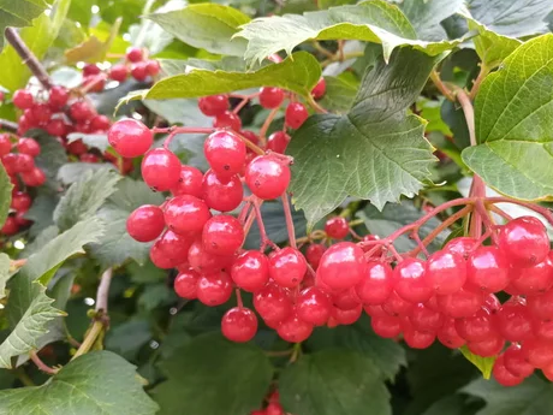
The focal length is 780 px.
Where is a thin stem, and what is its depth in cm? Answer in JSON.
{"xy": [28, 57], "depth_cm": 28.7}
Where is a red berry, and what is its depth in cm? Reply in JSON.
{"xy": [524, 242], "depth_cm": 17.4}
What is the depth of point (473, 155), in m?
0.182
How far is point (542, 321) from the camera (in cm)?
18.8
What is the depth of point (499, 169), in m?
0.177
